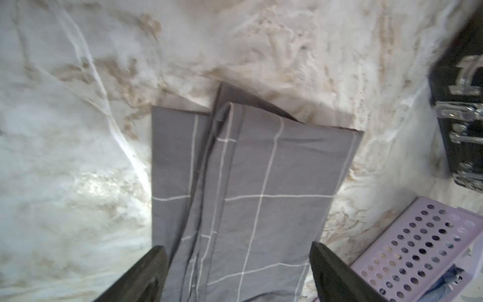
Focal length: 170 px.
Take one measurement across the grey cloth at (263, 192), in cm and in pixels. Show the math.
Physical span ≈ 19.1 cm
Edges: (152, 192), (335, 192)
Span in the image = 335 − 152 = 183 px
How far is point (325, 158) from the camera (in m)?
0.175
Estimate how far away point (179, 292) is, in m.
0.168
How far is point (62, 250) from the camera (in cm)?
13.0
